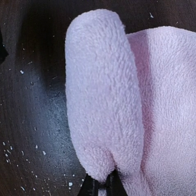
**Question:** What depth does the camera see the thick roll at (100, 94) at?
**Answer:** The camera is 7 cm from the thick roll at (100, 94).

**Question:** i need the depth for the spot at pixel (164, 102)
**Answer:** It's roughly 9 cm from the lens.

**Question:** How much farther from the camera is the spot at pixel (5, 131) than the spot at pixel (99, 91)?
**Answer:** Around 7 cm deeper.

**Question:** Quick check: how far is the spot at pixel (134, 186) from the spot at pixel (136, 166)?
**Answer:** They're about 2 cm apart.

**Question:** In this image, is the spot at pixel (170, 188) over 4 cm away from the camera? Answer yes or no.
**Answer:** yes

